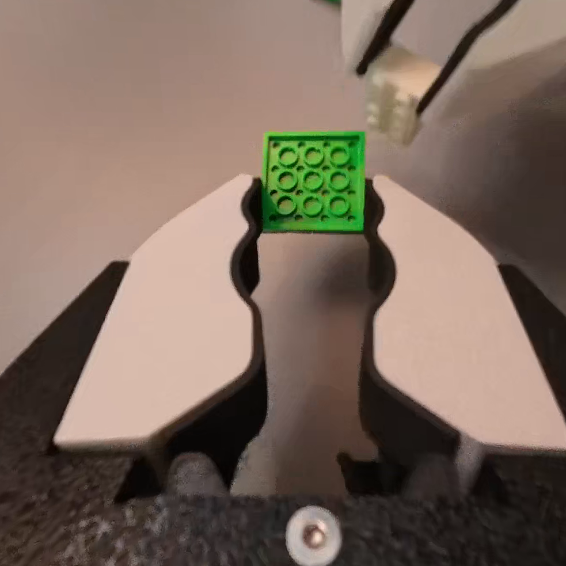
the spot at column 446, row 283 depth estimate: 3.5 inches
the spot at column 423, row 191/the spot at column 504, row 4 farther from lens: the spot at column 423, row 191
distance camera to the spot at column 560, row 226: 6.5 inches
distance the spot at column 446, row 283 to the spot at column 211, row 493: 2.1 inches
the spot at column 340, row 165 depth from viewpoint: 5.4 inches
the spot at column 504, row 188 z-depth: 6.8 inches
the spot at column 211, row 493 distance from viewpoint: 2.4 inches
